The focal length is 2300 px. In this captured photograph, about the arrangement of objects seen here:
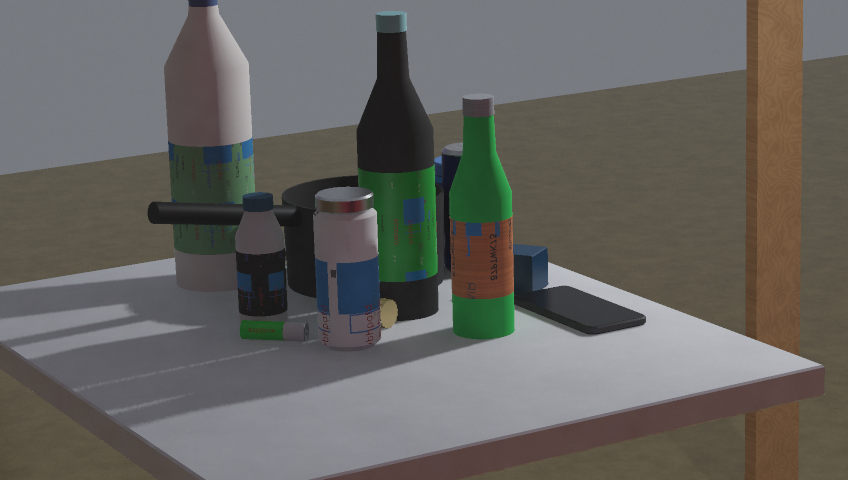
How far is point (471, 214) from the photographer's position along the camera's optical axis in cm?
217.8

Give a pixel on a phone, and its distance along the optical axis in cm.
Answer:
(579, 310), 226.4 cm

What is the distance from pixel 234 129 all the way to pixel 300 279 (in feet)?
0.555

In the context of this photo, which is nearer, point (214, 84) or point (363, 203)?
point (363, 203)

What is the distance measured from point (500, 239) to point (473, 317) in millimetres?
80

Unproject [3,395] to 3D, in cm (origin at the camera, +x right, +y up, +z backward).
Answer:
(-88.3, -32.7, -483.0)

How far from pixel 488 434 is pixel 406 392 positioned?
0.458 ft

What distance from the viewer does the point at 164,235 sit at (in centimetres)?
614.4

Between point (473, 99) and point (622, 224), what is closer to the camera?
point (473, 99)

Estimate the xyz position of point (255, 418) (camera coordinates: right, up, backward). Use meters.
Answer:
(-0.146, -0.155, -1.997)

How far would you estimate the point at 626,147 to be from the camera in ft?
23.147

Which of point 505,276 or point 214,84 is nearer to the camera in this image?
point 505,276

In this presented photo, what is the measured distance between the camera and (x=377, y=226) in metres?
2.259

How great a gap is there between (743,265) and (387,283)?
3495mm

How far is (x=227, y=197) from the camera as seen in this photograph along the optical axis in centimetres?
238.2

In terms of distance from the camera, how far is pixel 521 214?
6.252 m

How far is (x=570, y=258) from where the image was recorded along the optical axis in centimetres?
578.2

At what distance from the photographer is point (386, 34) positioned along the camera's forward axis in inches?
87.85
